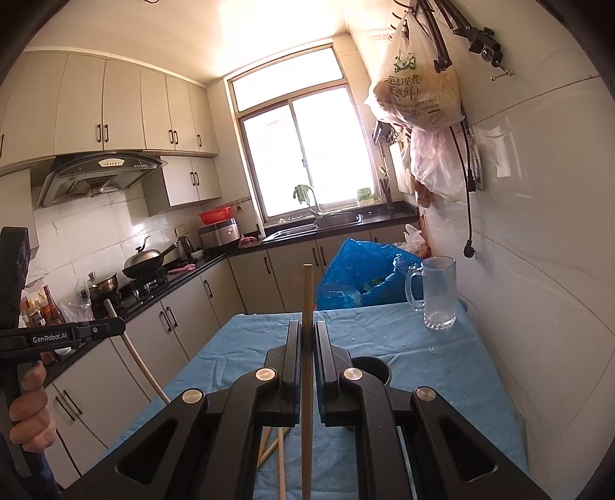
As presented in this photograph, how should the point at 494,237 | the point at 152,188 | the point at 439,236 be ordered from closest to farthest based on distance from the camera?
the point at 494,237 → the point at 439,236 → the point at 152,188

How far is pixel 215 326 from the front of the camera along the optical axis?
1538 mm

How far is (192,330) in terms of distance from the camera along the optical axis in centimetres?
132.3

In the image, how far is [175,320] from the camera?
3.948 ft

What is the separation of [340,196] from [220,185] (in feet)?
3.943

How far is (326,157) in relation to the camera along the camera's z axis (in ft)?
6.488

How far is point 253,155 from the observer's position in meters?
2.146

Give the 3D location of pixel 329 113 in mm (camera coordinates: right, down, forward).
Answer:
(244, -1396, 1816)

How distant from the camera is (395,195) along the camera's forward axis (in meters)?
1.790

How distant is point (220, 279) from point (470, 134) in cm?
169.2

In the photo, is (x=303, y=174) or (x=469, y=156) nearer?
(x=469, y=156)

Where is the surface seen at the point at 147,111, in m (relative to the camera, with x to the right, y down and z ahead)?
(-1.150, -1.149, 1.176)

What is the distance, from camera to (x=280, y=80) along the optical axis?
1.797m

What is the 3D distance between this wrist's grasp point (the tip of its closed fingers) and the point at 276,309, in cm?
177.7

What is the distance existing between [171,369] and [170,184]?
1337 mm

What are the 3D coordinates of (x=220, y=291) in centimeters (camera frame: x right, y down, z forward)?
(-60.8, 18.7, 166.9)

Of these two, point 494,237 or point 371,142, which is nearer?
point 494,237

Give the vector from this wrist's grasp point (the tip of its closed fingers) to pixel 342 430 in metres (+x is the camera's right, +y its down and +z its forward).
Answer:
(0.060, 0.217, 0.169)

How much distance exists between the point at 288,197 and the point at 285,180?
0.171 meters

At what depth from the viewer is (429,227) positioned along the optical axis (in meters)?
1.141

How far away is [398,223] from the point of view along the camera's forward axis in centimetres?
141.0

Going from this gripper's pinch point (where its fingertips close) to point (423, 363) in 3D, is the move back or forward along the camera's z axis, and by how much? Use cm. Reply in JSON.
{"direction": "forward", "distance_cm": 25.1}

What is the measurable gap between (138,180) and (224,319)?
4.133 ft

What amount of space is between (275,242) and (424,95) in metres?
1.388

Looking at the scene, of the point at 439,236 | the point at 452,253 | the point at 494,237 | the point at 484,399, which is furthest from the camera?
the point at 439,236

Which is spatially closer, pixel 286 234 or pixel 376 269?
pixel 376 269

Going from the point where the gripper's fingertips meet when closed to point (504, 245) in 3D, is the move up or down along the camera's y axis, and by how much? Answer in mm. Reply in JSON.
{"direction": "up", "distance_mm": 84}
